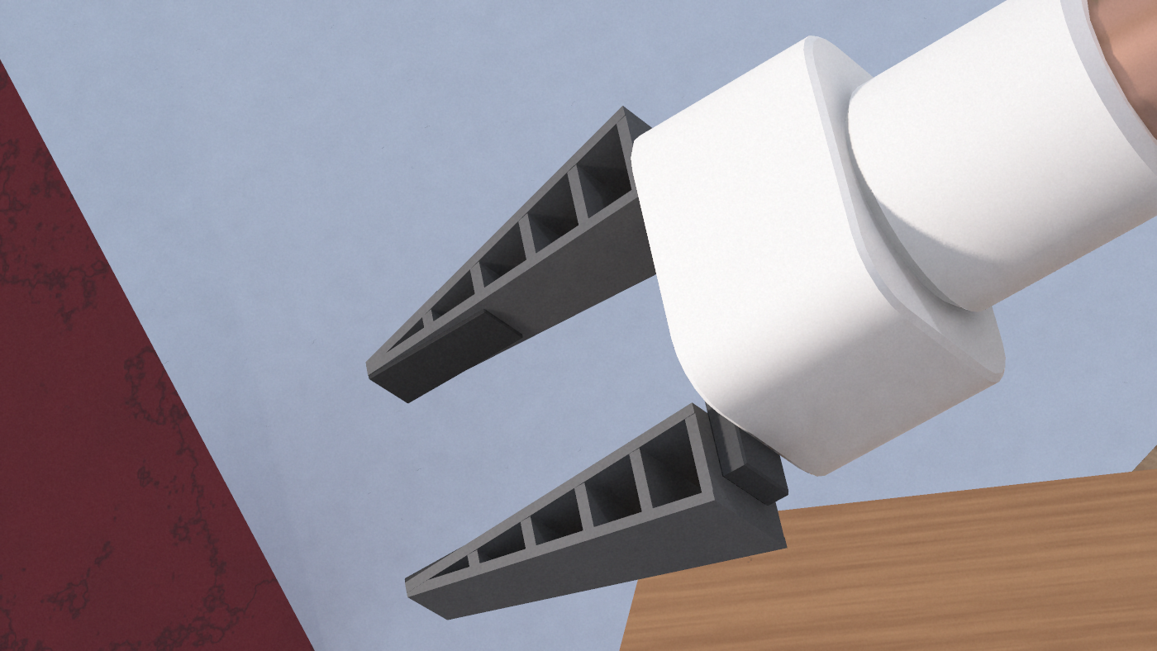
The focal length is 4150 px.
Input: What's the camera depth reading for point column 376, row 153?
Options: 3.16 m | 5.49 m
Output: 3.16 m
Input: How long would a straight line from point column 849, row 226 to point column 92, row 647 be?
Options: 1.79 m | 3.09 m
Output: 1.79 m
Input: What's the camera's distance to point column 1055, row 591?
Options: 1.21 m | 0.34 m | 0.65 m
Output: 1.21 m
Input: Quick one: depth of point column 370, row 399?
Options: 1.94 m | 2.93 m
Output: 2.93 m
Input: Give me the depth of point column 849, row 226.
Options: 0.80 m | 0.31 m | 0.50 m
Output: 0.80 m
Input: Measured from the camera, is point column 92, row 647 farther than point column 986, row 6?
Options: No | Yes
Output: No
